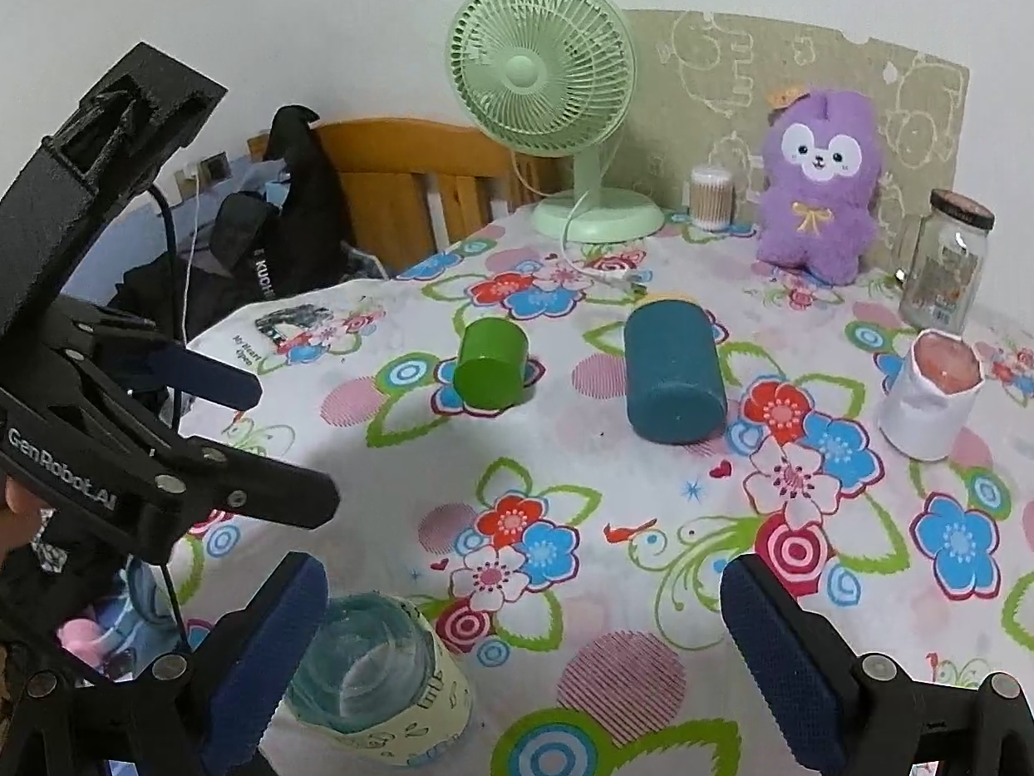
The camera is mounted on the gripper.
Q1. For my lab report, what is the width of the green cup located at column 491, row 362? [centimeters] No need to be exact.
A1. 5 cm

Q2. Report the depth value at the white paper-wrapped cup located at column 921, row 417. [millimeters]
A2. 266 mm

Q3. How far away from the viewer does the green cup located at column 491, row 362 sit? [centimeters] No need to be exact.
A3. 34 cm

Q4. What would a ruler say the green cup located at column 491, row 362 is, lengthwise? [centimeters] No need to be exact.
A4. 7 cm

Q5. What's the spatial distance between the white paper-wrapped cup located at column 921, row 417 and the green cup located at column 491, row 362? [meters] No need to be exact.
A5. 0.30 m

